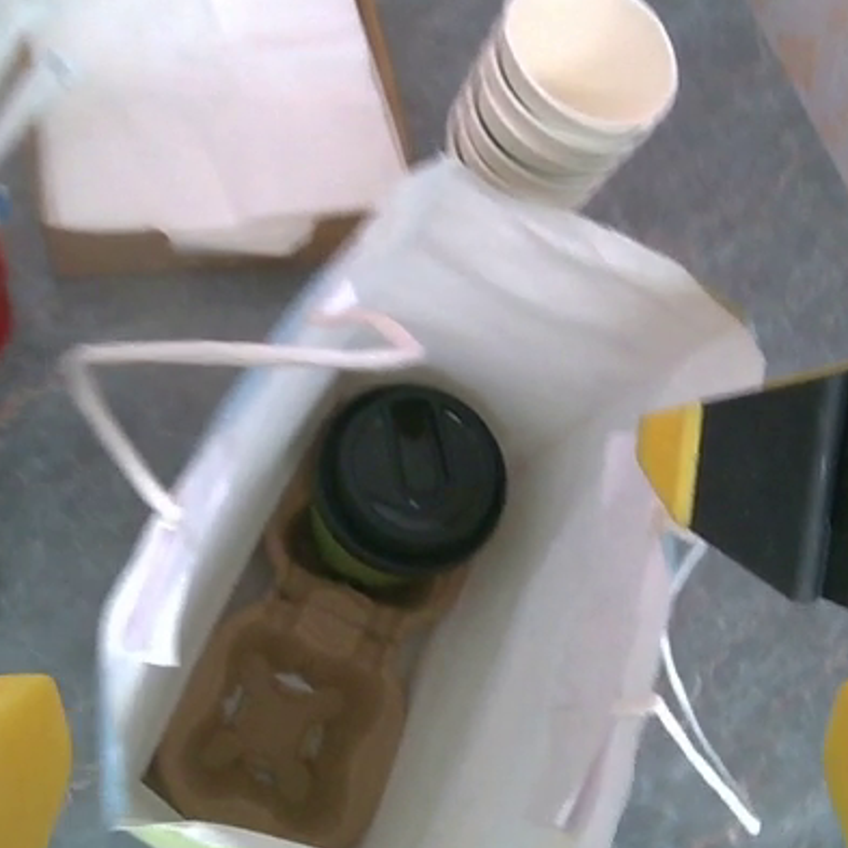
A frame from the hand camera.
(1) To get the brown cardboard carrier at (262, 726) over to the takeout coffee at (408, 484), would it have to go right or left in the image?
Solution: Right
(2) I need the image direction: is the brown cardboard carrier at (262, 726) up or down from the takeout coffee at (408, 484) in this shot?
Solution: Down
